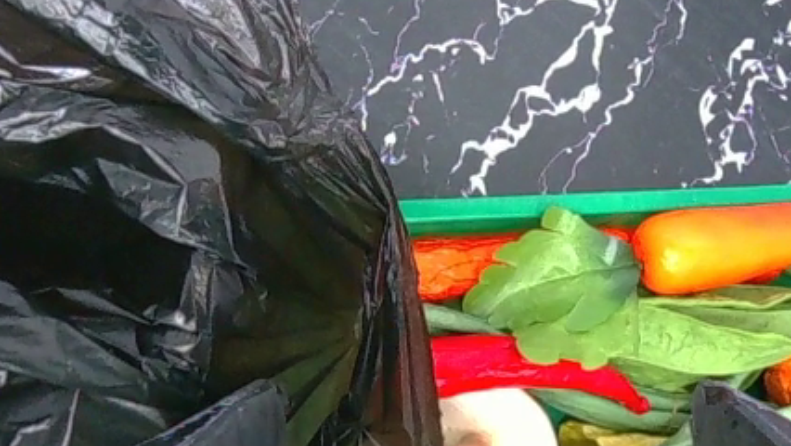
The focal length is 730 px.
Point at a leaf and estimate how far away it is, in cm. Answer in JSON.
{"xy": [569, 272], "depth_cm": 38.2}
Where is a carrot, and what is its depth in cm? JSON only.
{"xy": [704, 248], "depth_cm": 38.4}
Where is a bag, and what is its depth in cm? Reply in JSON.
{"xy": [151, 225], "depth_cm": 12.6}
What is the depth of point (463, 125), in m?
0.435
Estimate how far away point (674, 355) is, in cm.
39.2
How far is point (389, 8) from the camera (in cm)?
42.7
